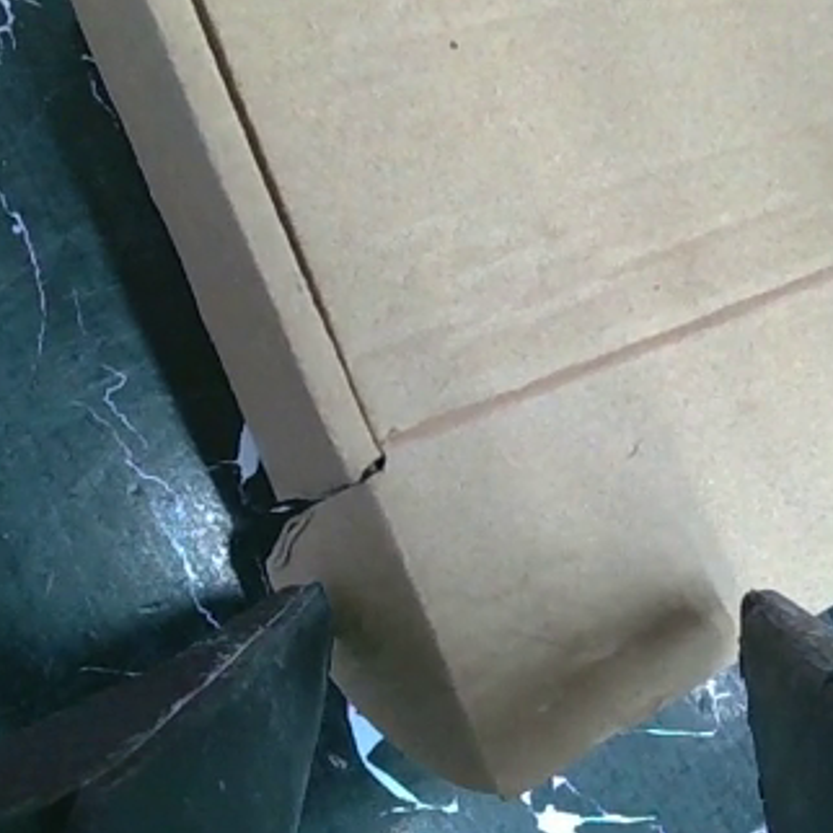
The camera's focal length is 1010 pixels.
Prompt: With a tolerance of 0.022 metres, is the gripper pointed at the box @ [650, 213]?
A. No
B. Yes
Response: A.

